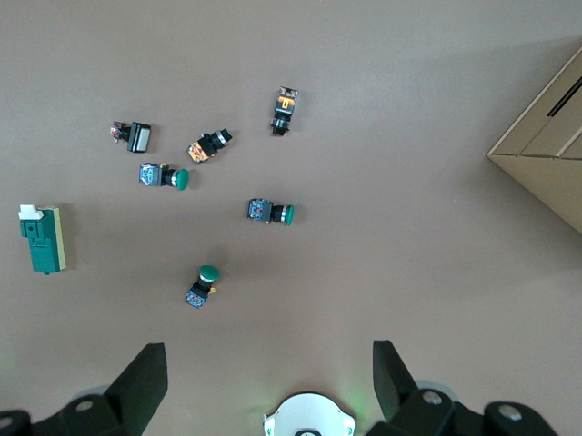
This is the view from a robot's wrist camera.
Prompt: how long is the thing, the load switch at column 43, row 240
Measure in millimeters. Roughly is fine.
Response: 124mm

